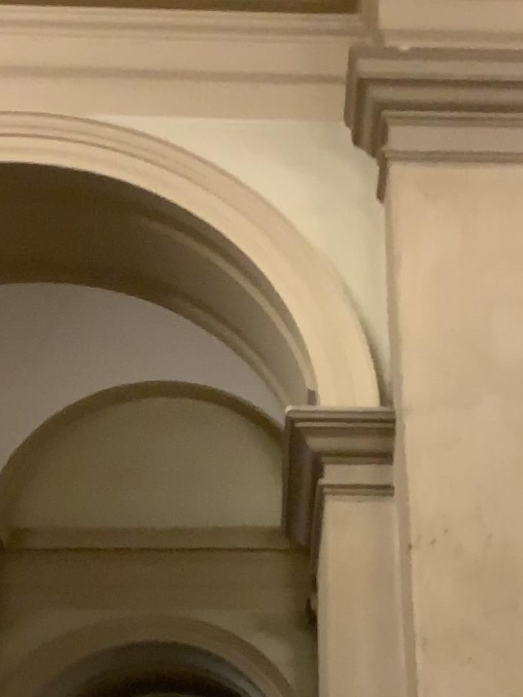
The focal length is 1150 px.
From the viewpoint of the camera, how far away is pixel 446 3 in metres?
3.48

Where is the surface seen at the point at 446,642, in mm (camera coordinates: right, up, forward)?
(396, -633, 2412)

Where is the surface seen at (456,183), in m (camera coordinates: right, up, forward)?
(0.52, 0.44, 3.10)

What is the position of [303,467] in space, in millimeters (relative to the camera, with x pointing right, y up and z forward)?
(117, -330, 3174)

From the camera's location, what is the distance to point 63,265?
380 centimetres

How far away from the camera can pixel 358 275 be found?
10.5 ft

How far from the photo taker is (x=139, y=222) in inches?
137

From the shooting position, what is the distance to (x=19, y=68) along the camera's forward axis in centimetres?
362

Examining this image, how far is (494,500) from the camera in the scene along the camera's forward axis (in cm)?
259

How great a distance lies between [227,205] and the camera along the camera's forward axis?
3.34 m

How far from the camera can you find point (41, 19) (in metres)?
3.67

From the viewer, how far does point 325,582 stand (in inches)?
109
